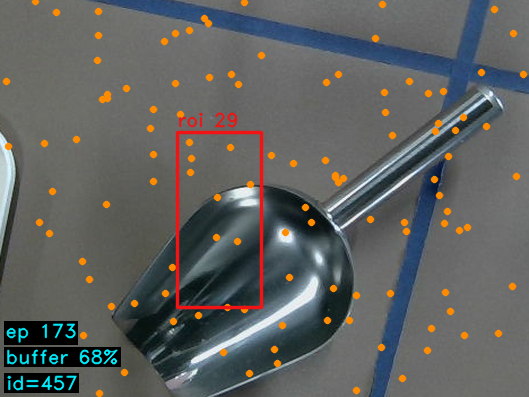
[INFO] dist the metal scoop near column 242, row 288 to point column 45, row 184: 13.8 cm
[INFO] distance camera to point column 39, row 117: 31.6 cm
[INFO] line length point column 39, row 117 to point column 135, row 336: 14.3 cm
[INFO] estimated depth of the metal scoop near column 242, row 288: 28.1 cm
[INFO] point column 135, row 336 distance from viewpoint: 29.8 cm
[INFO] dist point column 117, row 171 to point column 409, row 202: 17.3 cm
